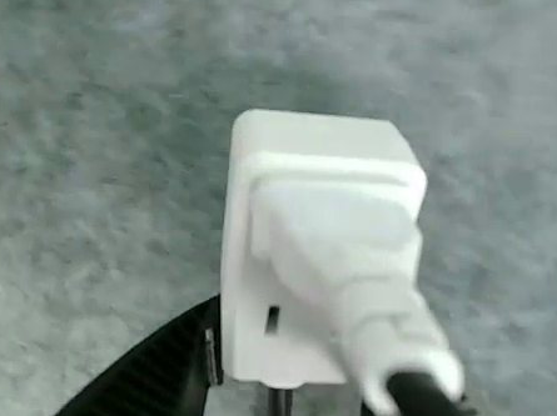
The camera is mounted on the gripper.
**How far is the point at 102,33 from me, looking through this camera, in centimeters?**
15.9 cm.

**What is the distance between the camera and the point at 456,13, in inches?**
5.3 in.

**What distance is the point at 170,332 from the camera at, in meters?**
0.115 m.

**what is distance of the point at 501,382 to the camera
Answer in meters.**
0.143 m.

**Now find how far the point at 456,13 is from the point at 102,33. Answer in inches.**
3.7 in.

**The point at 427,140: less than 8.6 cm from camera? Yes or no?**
No.

